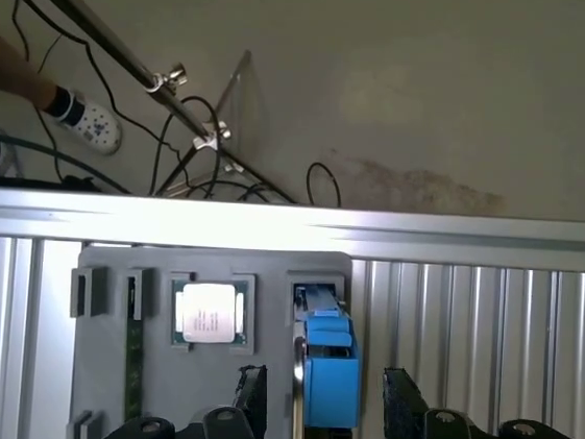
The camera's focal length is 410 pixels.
The distance from the camera to the square CPU chip @ 210,312 is 290 mm.
The estimated width of the square CPU chip @ 210,312 is 51 mm.
